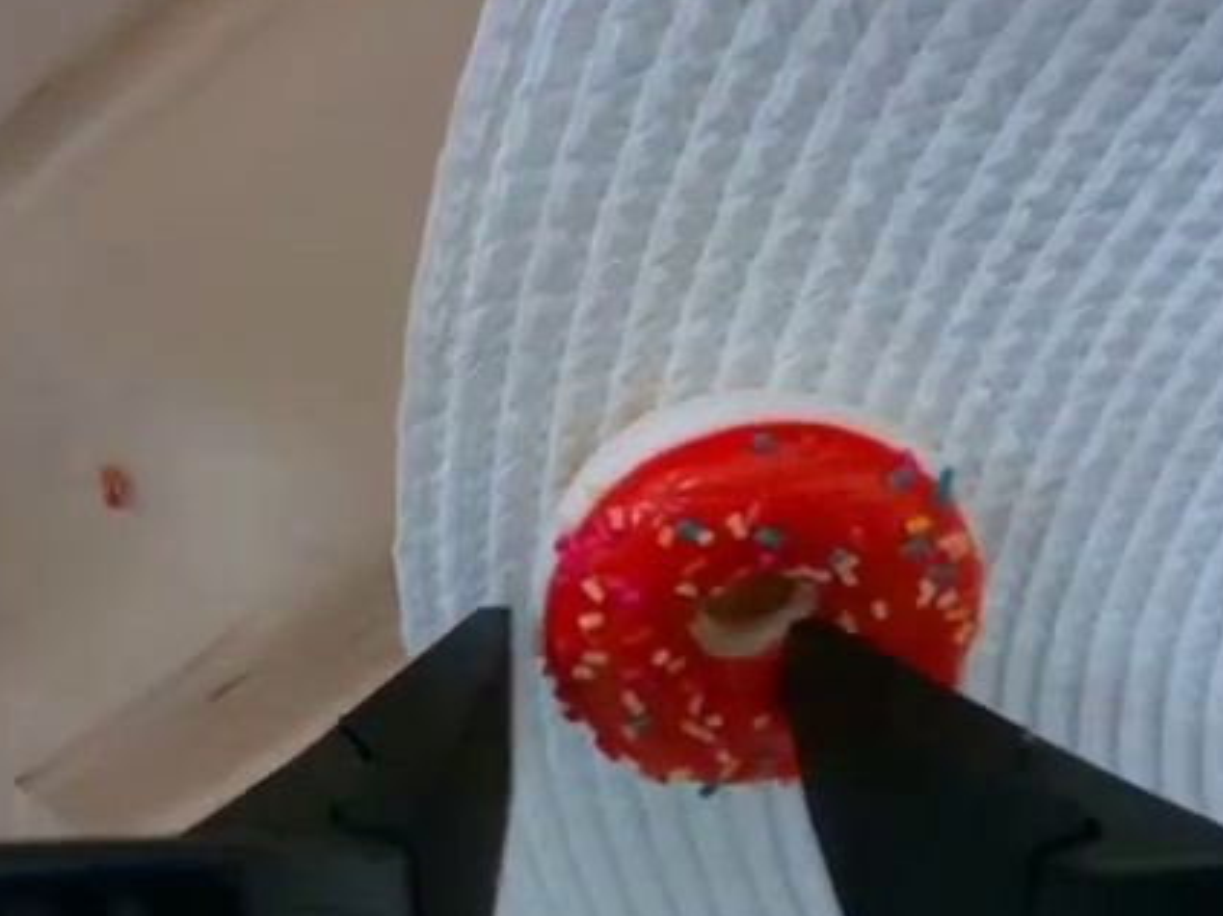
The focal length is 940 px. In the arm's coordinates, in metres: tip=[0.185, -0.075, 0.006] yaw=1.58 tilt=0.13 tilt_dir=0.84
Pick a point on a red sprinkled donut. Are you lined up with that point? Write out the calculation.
Red sprinkled donut: pixel (758, 599)
Going straight down, the gripper lands at: (664, 653)
Error right in the image ≈ 0.008 m
Error up in the image ≈ 0.013 m
Image right, in the arm's axes = (cos(yaw), sin(yaw)) = (cos(1.58), sin(1.58)) = (-0.009, 1.000)
Image up, in the arm's axes = (-sin(yaw), cos(yaw)) = (-1.000, -0.009)
Move = error right × image right + error up × image up = 0.008 × (-0.009, 1.000) + 0.013 × (-1.000, -0.009) = (-0.013, 0.008) m
New position = tip + move = (0.185, -0.075) + (-0.013, 0.008) = (0.172, -0.067) m
Length of the move = √((-0.013)² + 0.008²) = 0.015 m
Lined up (within 0.02 m)? 0.015 < 0.02, so yes
